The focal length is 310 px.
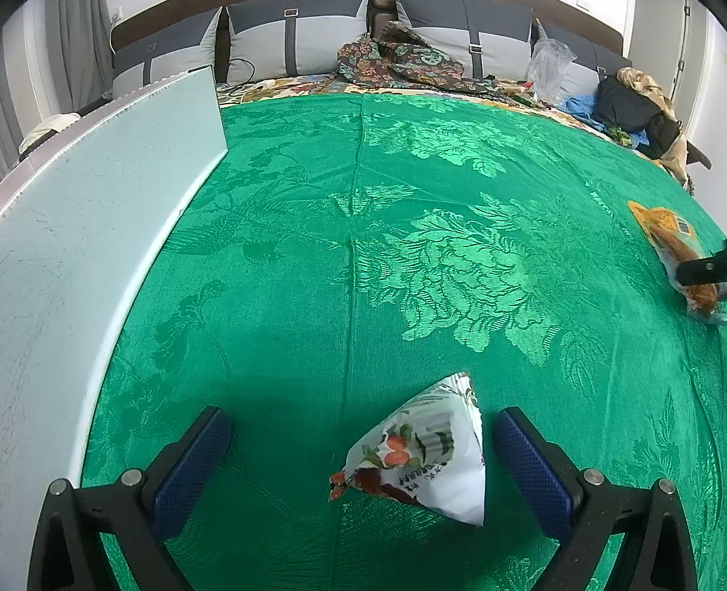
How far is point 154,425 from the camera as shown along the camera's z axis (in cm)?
10.4

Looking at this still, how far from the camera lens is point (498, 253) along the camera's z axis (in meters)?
0.174

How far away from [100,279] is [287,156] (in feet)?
0.635

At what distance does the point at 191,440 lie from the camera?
3.08 inches

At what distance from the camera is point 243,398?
0.380ft

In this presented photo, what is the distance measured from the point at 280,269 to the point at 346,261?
0.036m

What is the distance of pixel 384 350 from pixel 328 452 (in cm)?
4.9

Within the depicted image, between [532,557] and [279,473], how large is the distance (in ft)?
0.339

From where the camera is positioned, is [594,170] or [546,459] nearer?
[546,459]

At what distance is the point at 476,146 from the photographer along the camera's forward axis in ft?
0.936

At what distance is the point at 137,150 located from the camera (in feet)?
0.459

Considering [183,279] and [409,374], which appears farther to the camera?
[183,279]

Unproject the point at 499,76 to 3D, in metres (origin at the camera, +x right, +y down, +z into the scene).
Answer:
(0.520, -0.855, 0.894)

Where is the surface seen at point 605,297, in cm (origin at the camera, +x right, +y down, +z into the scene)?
(15.3, -0.2, 15.3)

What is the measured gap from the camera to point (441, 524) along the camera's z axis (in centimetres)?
8.5

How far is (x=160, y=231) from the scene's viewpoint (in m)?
0.179

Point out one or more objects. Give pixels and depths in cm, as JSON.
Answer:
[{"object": "white triangular snack pouch", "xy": [421, 458], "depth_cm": 8.0}]

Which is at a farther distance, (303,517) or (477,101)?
(477,101)
